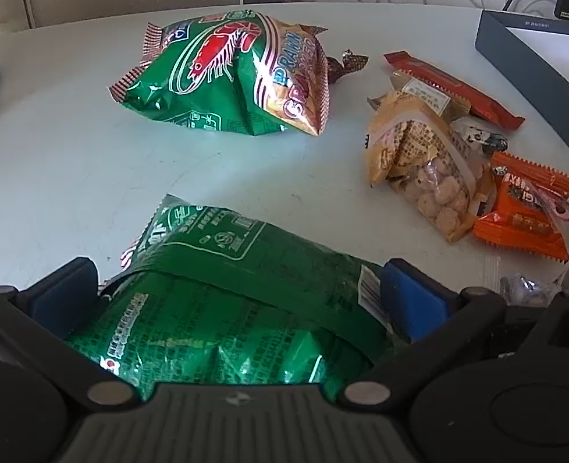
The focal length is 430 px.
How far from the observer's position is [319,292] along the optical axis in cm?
12.7

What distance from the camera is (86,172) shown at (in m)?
0.23

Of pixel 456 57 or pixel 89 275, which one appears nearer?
pixel 89 275

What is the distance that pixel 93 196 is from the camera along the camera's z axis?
0.22 meters

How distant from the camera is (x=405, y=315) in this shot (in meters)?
0.12

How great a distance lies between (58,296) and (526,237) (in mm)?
207

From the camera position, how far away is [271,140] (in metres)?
0.26

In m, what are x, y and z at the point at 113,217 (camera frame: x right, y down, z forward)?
(-0.089, -0.006, 0.214)

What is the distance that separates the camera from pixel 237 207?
0.23 metres

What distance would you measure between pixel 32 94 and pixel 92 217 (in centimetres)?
16.0

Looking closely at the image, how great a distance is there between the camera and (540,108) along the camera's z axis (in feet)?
1.00

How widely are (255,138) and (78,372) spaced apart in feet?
0.71

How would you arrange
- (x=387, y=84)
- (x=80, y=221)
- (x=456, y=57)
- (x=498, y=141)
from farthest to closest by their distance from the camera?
(x=456, y=57), (x=387, y=84), (x=498, y=141), (x=80, y=221)

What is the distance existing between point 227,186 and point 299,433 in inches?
7.41

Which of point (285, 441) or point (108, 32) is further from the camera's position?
point (108, 32)

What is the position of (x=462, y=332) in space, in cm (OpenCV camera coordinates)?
(3.7, 2.2, 8.4)

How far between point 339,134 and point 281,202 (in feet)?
0.24

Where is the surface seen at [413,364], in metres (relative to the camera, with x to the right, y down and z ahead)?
(0.023, 0.025, 0.074)

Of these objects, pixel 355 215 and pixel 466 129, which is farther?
pixel 466 129

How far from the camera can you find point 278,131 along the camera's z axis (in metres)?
0.26

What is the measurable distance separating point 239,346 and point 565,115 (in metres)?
0.30

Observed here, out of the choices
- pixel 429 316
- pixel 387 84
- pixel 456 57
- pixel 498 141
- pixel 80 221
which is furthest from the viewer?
pixel 456 57

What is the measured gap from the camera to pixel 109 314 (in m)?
0.11
